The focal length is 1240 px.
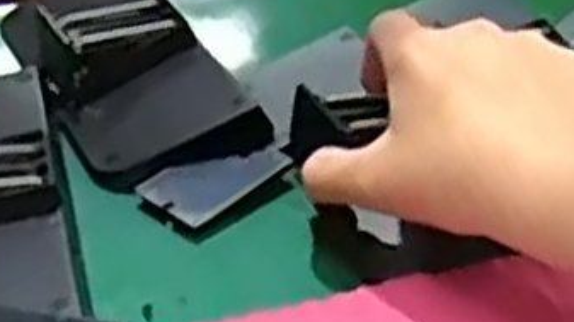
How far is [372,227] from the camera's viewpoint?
1.560 feet

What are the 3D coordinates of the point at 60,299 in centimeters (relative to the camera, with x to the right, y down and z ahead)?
(-7.8, 4.8, 43.5)

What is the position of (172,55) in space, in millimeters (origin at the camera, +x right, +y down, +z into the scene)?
(-51, -47, 562)

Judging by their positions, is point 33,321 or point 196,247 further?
point 196,247

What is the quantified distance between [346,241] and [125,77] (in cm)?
14.1

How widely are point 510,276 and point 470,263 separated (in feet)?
0.05

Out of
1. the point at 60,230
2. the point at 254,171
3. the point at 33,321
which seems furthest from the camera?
the point at 254,171

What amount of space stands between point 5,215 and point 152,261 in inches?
2.24

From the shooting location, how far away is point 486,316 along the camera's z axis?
0.44m

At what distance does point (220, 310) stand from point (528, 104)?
136 millimetres

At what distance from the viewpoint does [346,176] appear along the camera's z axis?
1.491 ft

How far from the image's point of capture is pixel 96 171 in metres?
0.53

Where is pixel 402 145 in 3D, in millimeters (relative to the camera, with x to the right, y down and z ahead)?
(41, -5, 441)

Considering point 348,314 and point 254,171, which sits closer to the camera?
point 348,314

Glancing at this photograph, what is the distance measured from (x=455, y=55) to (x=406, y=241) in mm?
75

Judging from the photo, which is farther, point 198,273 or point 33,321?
point 198,273

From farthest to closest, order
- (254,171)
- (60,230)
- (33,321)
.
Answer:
(254,171)
(60,230)
(33,321)

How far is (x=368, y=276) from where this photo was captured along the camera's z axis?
1.535 feet

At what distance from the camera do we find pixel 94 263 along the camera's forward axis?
474 mm

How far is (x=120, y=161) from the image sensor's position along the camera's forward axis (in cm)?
52.5

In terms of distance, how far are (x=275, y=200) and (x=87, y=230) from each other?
0.07m

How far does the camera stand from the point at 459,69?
0.44 metres

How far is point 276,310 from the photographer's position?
44.5cm
